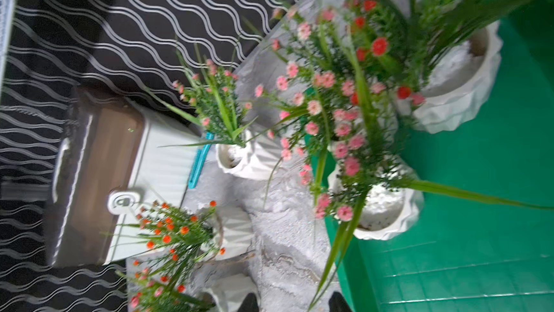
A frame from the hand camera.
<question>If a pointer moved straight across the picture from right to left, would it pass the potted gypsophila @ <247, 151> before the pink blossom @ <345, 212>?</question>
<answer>no</answer>
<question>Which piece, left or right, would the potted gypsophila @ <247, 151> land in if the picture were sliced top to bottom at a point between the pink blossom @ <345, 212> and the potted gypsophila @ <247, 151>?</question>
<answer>left</answer>
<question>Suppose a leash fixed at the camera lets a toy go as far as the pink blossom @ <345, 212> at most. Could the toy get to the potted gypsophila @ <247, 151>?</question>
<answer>no</answer>
